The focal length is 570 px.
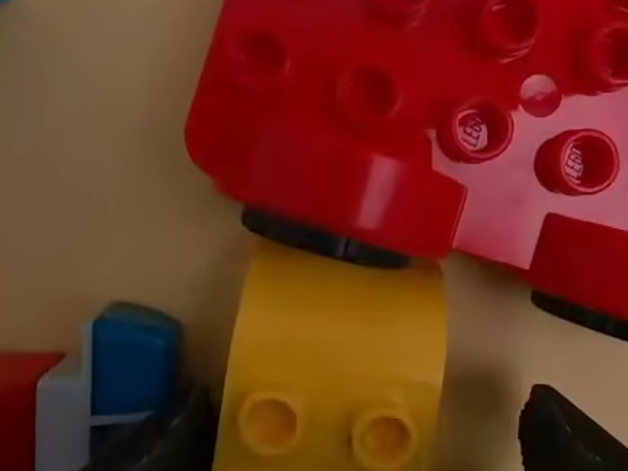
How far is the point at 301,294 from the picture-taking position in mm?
85

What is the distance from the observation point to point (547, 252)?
0.263 feet

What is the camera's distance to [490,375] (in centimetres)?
10.4

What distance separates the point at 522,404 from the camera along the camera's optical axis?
0.343ft

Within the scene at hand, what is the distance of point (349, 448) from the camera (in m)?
0.080

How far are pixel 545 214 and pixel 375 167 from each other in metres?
0.028

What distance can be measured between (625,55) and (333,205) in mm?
48

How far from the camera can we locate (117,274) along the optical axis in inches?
4.19

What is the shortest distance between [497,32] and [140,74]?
0.063 metres

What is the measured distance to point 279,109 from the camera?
8.0 cm

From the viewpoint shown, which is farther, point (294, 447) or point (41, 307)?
point (41, 307)

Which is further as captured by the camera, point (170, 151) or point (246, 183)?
point (170, 151)

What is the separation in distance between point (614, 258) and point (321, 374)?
1.72 inches

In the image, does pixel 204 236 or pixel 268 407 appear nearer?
pixel 268 407

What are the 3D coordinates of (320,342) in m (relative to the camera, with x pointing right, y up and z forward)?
(0.001, -0.015, 0.081)

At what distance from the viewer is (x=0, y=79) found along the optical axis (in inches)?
4.12

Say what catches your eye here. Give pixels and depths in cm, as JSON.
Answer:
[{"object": "red car", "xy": [538, 96], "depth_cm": 7.9}, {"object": "yellow block", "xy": [320, 417], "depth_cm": 8.0}]

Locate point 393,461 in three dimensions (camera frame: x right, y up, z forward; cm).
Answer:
(1.1, -3.1, 7.9)
